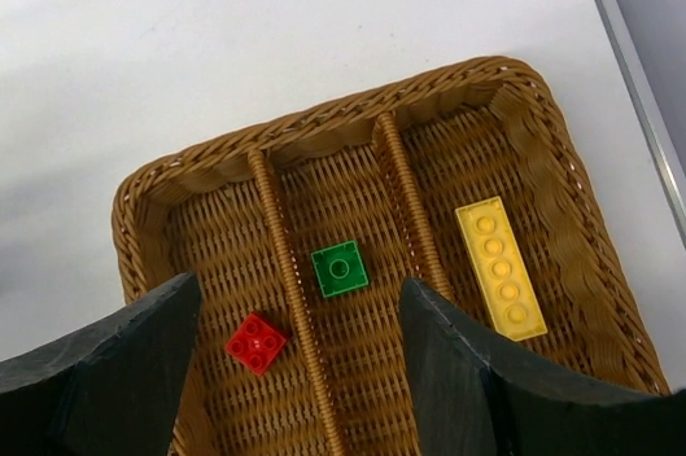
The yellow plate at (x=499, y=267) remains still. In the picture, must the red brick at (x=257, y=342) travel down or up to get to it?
up
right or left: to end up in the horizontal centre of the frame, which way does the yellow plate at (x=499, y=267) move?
left
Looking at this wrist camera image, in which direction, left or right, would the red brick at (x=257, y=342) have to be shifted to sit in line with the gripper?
right
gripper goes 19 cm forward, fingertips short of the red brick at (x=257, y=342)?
no
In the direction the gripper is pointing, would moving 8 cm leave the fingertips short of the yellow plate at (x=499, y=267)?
yes
